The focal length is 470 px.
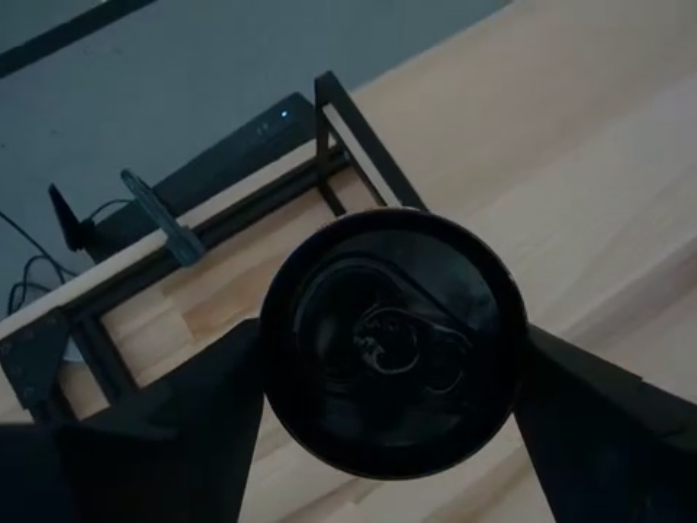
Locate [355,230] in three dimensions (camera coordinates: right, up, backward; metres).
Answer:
(0.001, 0.006, -0.097)

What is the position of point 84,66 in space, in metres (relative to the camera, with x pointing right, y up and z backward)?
(-0.762, 0.565, -1.360)

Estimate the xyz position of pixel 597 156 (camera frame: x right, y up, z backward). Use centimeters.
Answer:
(15.9, 6.7, -29.8)

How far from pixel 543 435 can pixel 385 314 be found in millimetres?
37

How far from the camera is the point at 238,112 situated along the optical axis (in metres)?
1.347

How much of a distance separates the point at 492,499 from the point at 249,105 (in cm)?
122.7

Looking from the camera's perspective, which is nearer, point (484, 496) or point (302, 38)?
point (484, 496)

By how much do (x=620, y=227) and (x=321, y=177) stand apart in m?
0.247

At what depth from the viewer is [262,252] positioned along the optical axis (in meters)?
0.425

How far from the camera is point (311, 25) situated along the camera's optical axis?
4.616ft

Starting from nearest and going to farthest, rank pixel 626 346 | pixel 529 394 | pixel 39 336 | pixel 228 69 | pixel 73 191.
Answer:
pixel 529 394
pixel 39 336
pixel 626 346
pixel 73 191
pixel 228 69

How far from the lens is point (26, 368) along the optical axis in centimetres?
37.1

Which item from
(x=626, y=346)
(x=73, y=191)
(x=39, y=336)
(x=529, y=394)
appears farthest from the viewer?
(x=73, y=191)

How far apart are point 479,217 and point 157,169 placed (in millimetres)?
1212

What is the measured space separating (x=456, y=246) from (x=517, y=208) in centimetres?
21.1

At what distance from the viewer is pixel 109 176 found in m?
1.301

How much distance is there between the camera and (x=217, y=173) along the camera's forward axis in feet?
2.612

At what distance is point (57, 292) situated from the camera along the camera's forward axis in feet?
1.328

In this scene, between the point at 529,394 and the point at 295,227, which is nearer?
the point at 529,394

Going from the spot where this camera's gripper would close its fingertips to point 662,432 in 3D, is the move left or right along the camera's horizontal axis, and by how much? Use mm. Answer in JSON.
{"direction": "right", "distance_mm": 29}

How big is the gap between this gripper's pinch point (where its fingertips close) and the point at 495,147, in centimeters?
22.3

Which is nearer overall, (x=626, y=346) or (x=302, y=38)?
(x=626, y=346)

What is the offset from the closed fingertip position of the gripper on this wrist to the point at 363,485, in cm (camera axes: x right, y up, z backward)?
(0.2, -16.8, -28.2)

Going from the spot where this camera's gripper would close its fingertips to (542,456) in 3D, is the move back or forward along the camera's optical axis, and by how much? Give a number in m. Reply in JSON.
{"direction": "back", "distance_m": 0.021}

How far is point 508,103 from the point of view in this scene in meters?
0.301

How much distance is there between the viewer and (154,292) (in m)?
0.414
